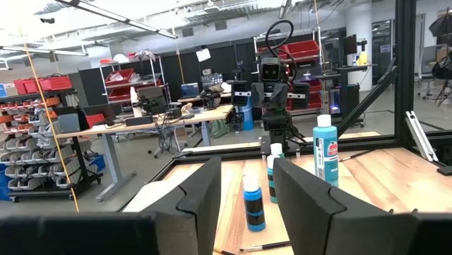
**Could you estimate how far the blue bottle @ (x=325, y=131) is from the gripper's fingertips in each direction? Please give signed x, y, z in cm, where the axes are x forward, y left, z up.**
(33.1, -17.9, 1.6)

